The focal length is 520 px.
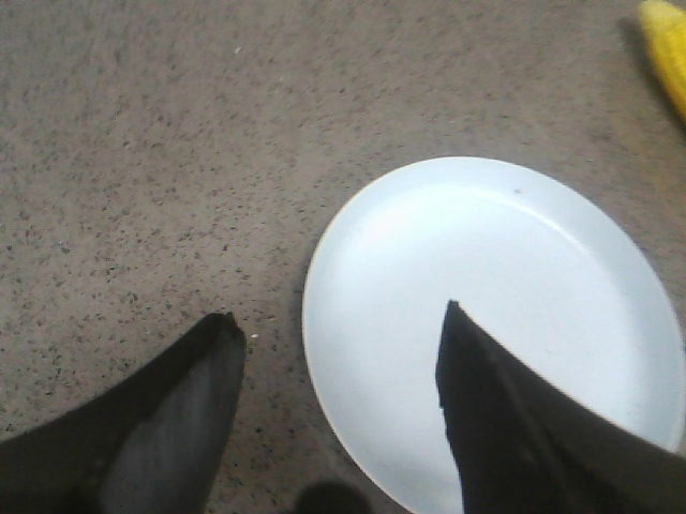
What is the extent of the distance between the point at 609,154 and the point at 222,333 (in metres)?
0.310

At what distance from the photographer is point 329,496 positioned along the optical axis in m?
0.214

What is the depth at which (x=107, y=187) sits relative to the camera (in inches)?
10.17

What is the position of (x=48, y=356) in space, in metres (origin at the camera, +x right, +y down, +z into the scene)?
(-0.122, 0.051, 0.218)

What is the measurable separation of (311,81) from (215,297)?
5.77 inches

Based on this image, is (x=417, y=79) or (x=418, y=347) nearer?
(x=418, y=347)

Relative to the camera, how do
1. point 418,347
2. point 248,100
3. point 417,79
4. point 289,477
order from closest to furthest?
point 289,477 → point 418,347 → point 248,100 → point 417,79

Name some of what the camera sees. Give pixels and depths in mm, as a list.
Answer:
- corn (667, 55): 351 mm

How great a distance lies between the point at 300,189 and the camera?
28.0cm

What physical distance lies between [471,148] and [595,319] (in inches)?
4.65

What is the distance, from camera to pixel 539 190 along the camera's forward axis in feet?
0.953

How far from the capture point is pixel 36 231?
0.792 ft

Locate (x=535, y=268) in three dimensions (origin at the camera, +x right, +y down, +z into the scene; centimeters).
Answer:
(10.2, 1.9, 28.2)

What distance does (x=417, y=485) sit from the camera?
0.213 meters

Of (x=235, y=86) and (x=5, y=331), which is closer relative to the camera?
(x=5, y=331)

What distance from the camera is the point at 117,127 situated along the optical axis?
0.275 m

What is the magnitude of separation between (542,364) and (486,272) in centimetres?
5.2

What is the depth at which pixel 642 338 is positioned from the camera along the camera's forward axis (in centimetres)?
26.5
